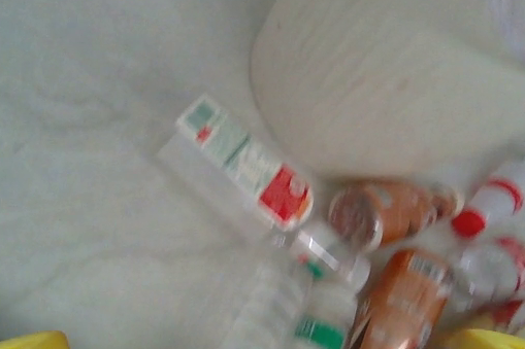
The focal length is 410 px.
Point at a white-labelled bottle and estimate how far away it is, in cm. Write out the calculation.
Pixel: (497, 268)
Endpoints: (492, 239), (505, 299)
Apparent span = sqrt((505 - 492)^2 + (299 - 239)^2) = 61 px
True span ≈ 5.7 cm
Depth = focal length * true span / apparent span = 410 * 5.7 / 61 = 38.3 cm
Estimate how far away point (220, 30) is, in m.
0.401
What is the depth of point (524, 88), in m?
0.201
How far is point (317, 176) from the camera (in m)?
0.390
